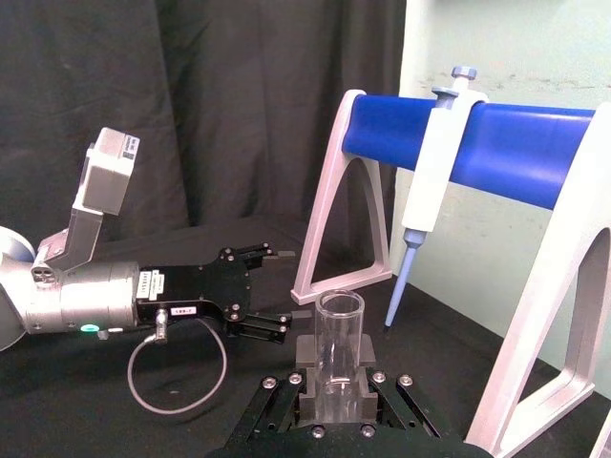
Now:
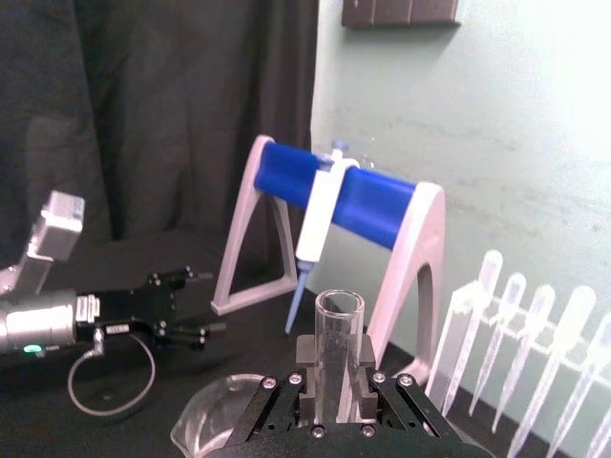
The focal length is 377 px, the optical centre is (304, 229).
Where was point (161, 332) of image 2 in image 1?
[233, 316]
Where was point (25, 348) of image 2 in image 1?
[82, 327]
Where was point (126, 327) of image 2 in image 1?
[193, 309]
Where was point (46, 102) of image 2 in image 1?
[124, 78]
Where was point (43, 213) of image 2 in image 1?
[88, 152]
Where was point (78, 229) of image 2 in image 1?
[129, 172]
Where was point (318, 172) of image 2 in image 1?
[433, 110]
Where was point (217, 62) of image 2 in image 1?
[296, 30]
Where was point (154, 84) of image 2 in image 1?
[230, 57]
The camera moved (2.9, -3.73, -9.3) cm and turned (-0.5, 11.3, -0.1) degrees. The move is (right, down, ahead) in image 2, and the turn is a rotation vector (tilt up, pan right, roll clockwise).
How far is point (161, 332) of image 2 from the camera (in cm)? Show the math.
Same point in image 1: (233, 316)
Lens distortion: small
With the camera's turn undone = (233, 316) rotated by (0.5, -11.3, 0.1) degrees = (152, 317)
Disparity in y = 317 - 332 = -15 px
Pixels from centre = 317 - 229 = 88 px
Depth = (focal length × move down - pixels from centre × move ahead) / disparity = (377 × (-3.73) - 88 × (-9.3)) / (-15) = (-1406.21 - (-818.4)) / (-15) = -587.81 / (-15) = 39.2 cm
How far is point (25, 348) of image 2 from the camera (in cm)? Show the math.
Same point in image 1: (82, 327)
Lens distortion: small
With the camera's turn undone = (82, 327) rotated by (0.5, -11.3, 0.1) degrees = (-32, 338)
Disparity in x = -32 - 25 = -57 px
Pixels from centre = -32 - 304 = -336 px
Depth = (focal length × move right - pixels from centre × move ahead) / disparity = (377 × 2.9 - (-336) × (-9.3)) / (-57) = (1093.3 - 3124.8) / (-57) = -2031.5 / (-57) = 35.6 cm
